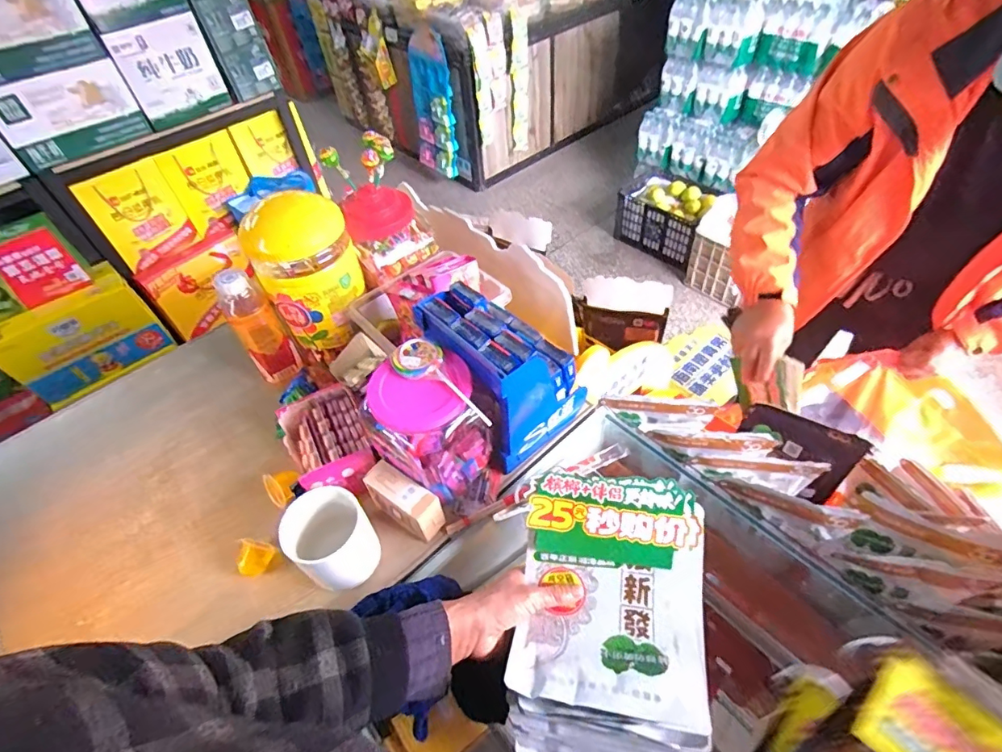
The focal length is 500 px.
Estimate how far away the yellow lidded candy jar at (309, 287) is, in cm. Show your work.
Edge pixels: (267, 196), (346, 345)
Actual size ≈ 24.8 cm
Apparent size = sqrt((346 - 267)^2 + (345 - 196)^2) = 169 px
Depth = focal length * actual size / apparent size = 500 * 24.8 / 169 = 73.4 cm
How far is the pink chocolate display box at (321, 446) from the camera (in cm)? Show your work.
Edge pixels: (337, 383), (336, 485)
Actual size ≈ 13.6 cm
Apparent size = sqrt((337 - 336)^2 + (485 - 383)^2) = 102 px
Depth = focal length * actual size / apparent size = 500 * 13.6 / 102 = 66.7 cm
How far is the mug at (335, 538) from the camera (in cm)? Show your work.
Edge pixels: (332, 486), (332, 591)
Actual size ≈ 12.0 cm
Apparent size = 591 - 486 = 105 px
Depth = focal length * actual size / apparent size = 500 * 12.0 / 105 = 57.1 cm
